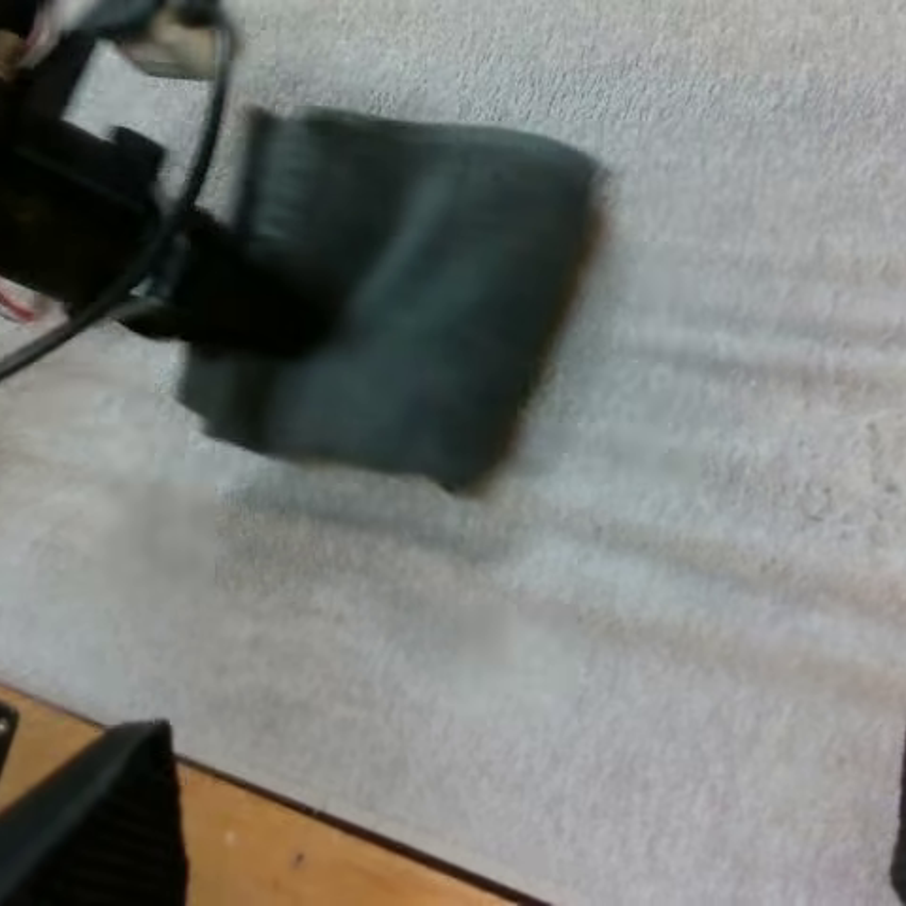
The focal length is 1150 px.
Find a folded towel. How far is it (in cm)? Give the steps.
Position in the image: (421, 321)
Edge pixels: (346, 462), (437, 123)
Size in the image = √((437 - 346)² + (462 - 123)²) = 351 px
Real size ≈ 15.4 cm
Distance = focal length · real size / size in the image = 1150 · 15.4 / 351 = 50.5 cm
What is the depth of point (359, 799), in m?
0.450
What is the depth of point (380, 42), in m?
0.541
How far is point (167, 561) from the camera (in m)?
0.524
